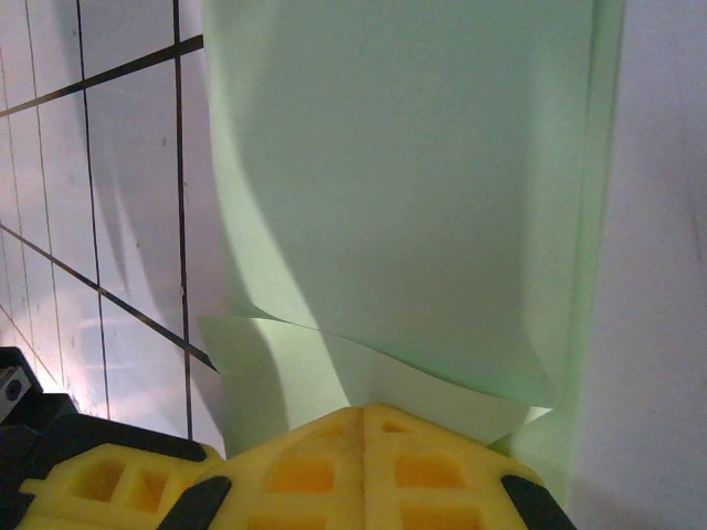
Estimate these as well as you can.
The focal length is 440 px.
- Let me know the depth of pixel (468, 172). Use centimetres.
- The depth is 7.1 cm.
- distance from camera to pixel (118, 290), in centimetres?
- I'd say 20.3 cm.
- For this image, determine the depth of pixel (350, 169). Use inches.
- 3.5 in or so.
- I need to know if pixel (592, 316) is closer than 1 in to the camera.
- No.
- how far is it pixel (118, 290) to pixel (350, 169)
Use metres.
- 0.161 m or so.
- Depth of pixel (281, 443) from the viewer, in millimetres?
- The camera is 75 mm from pixel (281, 443).
